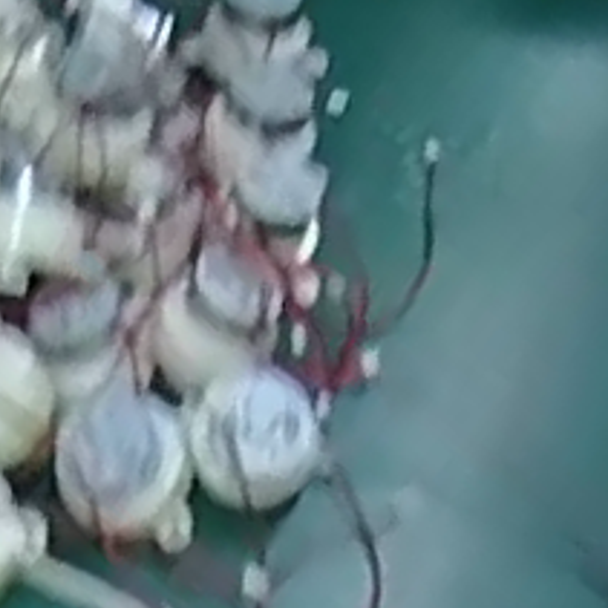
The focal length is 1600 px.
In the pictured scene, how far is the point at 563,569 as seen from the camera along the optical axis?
1.388 ft

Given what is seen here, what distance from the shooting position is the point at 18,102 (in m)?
0.43

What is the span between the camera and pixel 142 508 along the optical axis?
399 millimetres

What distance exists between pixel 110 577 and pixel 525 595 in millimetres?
104

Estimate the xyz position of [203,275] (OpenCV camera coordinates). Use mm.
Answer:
(-26, -7, 415)

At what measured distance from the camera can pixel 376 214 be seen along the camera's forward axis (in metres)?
0.46

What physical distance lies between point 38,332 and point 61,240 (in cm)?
2.4

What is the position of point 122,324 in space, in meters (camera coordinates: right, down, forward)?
(-0.047, 0.005, 0.413)

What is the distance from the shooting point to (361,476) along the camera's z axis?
42.2cm

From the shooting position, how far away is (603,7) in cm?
56.2

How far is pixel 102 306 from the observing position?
1.331 ft

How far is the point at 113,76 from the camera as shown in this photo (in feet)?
1.39

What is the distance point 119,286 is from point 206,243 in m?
0.03

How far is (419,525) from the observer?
41.8cm

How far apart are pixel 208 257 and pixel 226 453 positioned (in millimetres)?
54

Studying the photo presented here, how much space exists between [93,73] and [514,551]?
0.17 metres

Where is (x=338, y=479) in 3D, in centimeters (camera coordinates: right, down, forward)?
(0.9, 4.5, 41.9)
